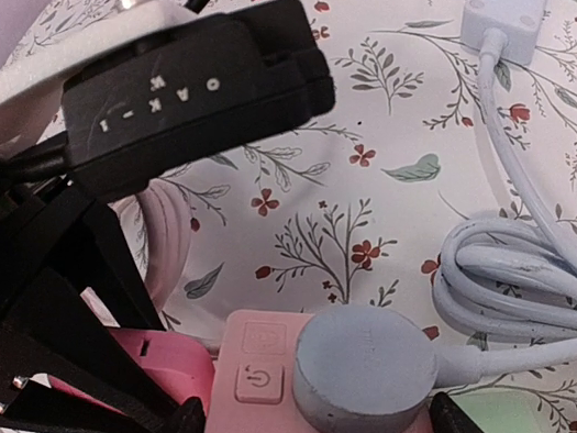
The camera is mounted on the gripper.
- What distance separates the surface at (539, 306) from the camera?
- The surface at (539, 306) sits 0.125 m from the camera.
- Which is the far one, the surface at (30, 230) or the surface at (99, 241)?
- Of the pair the surface at (30, 230) and the surface at (99, 241), the one farther out is the surface at (99, 241).
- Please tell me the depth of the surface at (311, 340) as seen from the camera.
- The surface at (311, 340) sits 0.084 m from the camera.
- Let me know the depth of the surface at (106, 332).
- From the viewpoint of this photo, the surface at (106, 332) is 0.086 m away.
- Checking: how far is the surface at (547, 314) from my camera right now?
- In this image, the depth of the surface at (547, 314) is roughly 0.121 m.
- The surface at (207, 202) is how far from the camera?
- Along the camera's viewing axis, the surface at (207, 202) is 0.203 m out.
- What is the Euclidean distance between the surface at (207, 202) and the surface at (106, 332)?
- From the surface at (207, 202) to the surface at (106, 332) it is 0.123 m.
